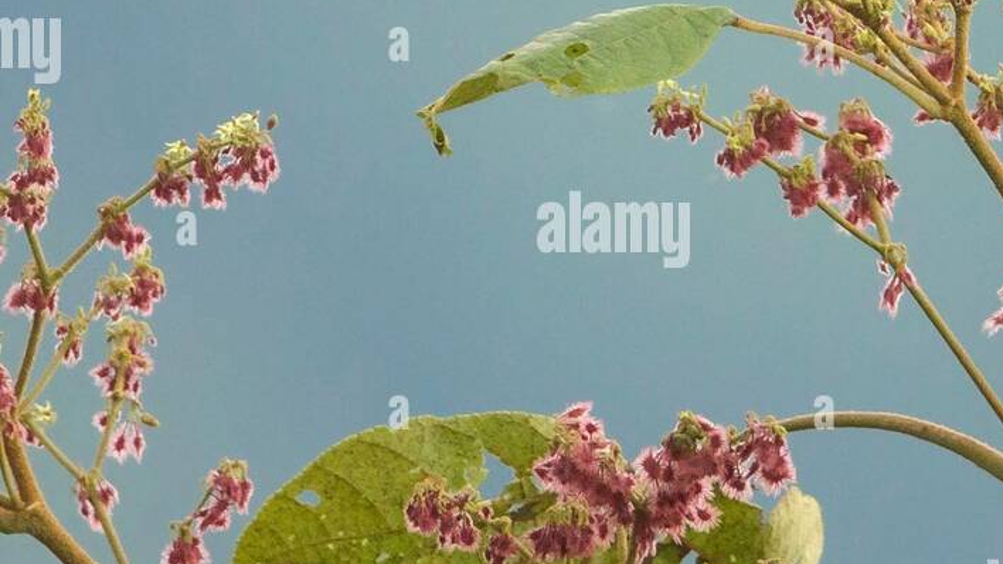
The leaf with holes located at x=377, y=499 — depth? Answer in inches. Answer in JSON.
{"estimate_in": 49.1}
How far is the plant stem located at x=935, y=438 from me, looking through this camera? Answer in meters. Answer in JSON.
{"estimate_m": 1.155}
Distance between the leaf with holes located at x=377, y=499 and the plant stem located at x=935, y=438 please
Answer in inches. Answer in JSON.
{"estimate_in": 9.8}
